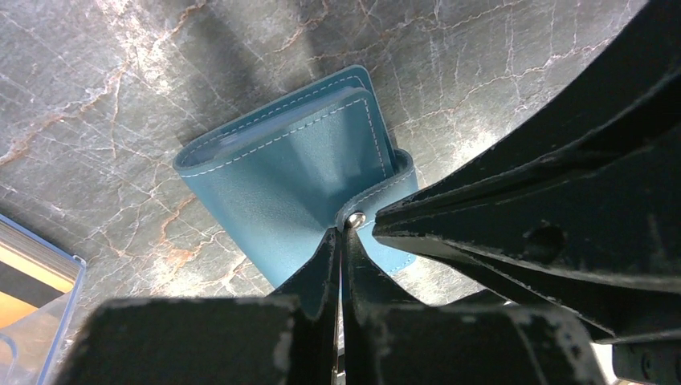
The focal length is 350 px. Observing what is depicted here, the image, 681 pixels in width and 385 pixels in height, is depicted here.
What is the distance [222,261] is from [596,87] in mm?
158

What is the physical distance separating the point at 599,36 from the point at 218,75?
0.529ft

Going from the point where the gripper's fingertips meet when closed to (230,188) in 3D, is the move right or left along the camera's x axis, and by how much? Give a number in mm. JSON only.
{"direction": "left", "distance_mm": 39}

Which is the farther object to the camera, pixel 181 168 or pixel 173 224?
pixel 173 224

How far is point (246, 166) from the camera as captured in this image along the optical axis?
120 millimetres

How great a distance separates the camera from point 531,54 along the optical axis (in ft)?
0.485

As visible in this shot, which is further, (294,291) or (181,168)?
(181,168)

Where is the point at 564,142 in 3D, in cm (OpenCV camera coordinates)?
(4.4, -1.0, 7.0)

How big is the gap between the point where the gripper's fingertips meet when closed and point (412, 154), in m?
0.051

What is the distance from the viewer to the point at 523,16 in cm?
13.6

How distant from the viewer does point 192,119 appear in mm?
125

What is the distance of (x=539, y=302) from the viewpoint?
0.341 ft

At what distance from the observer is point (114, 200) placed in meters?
0.135

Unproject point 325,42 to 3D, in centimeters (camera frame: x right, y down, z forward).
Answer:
(-0.7, -5.4, 12.2)

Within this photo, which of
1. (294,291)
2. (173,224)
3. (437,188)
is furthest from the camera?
(173,224)

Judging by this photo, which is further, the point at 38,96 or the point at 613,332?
the point at 38,96

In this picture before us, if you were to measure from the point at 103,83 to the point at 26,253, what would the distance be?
0.071m

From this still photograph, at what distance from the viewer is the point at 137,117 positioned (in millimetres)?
119

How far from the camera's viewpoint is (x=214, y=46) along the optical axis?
11.3 cm

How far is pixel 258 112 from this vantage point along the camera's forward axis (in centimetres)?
12.6

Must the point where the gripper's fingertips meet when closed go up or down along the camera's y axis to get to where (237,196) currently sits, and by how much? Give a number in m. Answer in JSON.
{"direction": "up", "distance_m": 0.018}

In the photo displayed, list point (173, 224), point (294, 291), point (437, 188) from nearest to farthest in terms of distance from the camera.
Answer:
point (294, 291) < point (437, 188) < point (173, 224)

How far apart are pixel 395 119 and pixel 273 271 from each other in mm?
85

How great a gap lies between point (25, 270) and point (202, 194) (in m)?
0.074

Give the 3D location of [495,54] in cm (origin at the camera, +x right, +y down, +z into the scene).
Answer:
(6.2, -5.8, 14.3)

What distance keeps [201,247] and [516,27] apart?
0.542ft

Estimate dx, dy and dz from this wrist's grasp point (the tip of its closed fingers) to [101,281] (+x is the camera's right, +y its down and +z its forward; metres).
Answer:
(-0.109, 0.021, 0.007)
